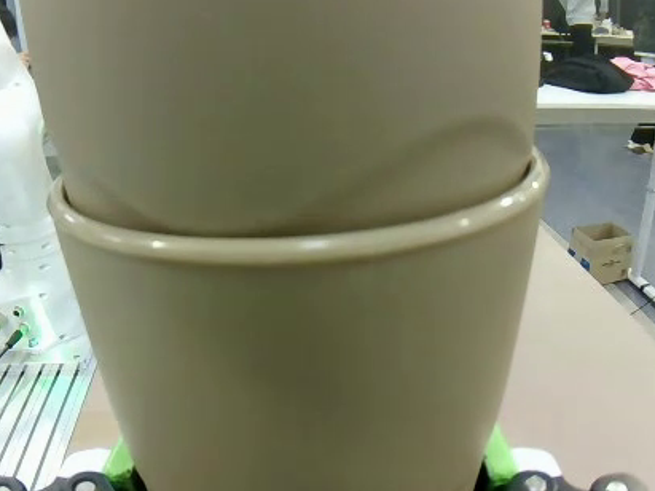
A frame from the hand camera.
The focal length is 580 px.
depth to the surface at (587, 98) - 1.82 m
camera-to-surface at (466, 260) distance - 0.07 m
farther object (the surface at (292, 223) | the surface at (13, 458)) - the surface at (13, 458)
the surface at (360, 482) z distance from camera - 0.08 m
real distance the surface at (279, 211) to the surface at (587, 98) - 2.04 m
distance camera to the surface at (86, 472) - 0.09 m
